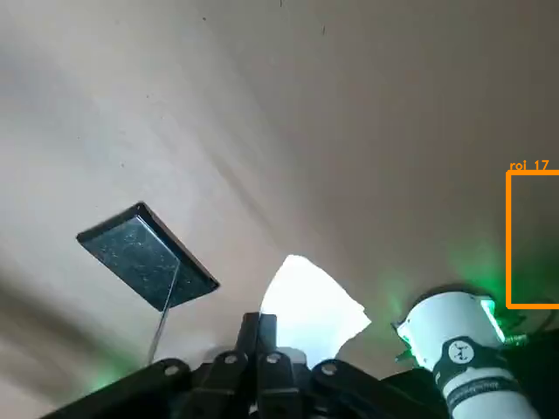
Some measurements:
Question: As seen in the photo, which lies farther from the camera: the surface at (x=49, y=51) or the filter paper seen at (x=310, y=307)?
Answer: The surface at (x=49, y=51)

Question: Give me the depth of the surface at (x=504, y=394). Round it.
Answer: Roughly 48 centimeters

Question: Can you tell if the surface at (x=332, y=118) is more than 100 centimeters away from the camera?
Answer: No

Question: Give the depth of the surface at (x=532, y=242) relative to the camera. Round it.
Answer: Roughly 57 centimeters

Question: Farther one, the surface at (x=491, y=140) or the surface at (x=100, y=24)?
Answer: The surface at (x=491, y=140)

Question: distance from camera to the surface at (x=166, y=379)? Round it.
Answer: Roughly 10 centimeters

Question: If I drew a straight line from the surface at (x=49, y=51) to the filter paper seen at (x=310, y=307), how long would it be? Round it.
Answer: Roughly 42 centimeters

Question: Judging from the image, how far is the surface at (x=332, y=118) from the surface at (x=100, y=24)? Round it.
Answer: Roughly 29 centimeters

